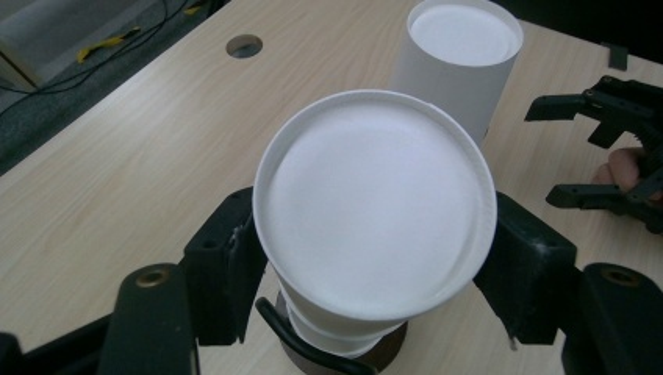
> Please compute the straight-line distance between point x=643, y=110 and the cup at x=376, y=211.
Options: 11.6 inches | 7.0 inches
11.6 inches
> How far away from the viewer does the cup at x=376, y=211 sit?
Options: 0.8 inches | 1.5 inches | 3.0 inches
3.0 inches
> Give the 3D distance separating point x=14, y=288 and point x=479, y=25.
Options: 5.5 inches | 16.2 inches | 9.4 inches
16.2 inches
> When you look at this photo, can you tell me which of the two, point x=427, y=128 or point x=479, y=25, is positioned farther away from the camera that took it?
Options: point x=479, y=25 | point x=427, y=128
point x=479, y=25
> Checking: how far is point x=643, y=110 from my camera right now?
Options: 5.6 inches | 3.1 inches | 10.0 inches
10.0 inches
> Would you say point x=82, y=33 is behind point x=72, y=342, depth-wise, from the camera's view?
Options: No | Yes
Yes
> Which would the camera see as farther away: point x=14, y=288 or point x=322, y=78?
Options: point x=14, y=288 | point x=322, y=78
point x=322, y=78
